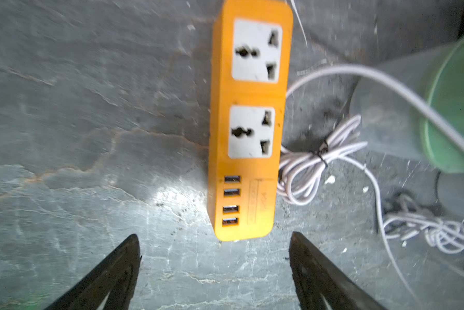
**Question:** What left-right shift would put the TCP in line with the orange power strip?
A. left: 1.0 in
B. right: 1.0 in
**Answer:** B

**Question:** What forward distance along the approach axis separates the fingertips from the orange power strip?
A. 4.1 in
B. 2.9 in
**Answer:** B

